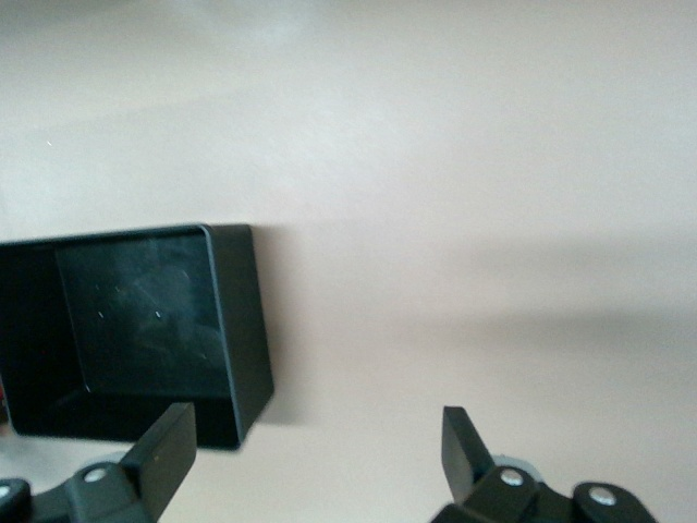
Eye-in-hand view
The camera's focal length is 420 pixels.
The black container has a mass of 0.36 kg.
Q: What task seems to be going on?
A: The gripper may be reaching toward something on the surface, but the exact task isn't clear.
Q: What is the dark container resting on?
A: A pale, plain surface.
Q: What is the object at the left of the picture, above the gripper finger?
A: It is an empty, open black box or tray.
Q: Check: the box located at (234, 328) nearer than 0.3 m to camera?
A: no
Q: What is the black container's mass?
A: 0.36 kg
